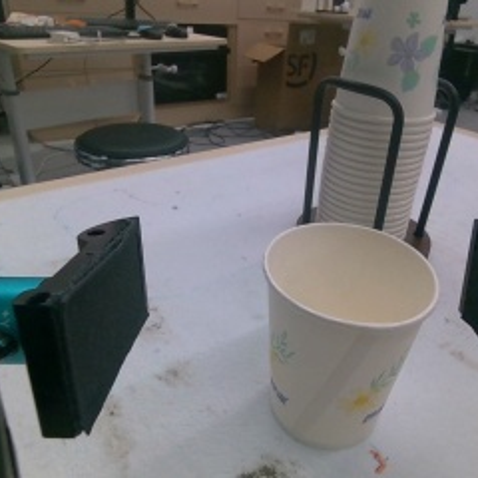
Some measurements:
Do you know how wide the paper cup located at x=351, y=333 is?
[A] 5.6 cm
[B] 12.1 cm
A
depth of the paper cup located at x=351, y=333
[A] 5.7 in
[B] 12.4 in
A
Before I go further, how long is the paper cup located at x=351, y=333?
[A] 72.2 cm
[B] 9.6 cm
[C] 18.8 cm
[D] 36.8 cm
B
